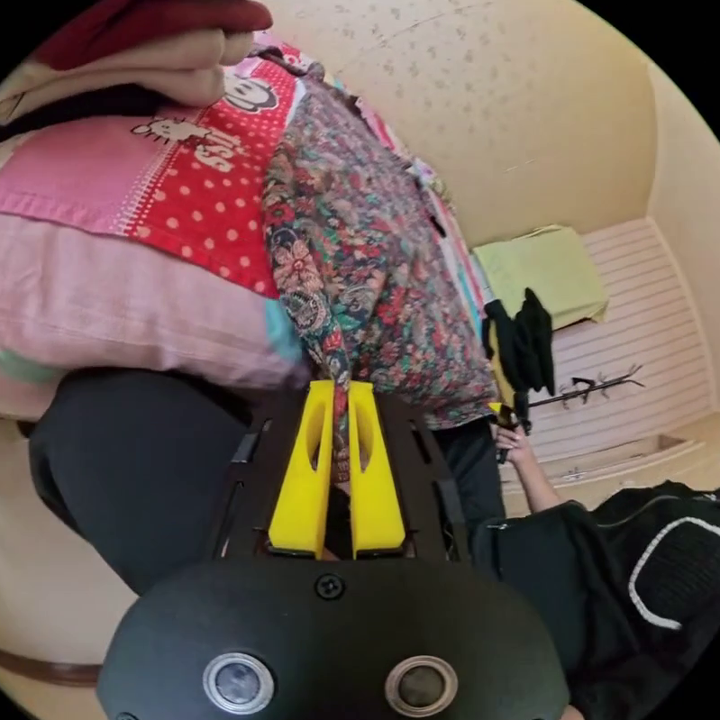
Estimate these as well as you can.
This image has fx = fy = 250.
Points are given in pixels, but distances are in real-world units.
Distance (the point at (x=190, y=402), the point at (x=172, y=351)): 1.7 inches
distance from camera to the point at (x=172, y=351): 5.9 inches
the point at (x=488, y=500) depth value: 22.0 inches
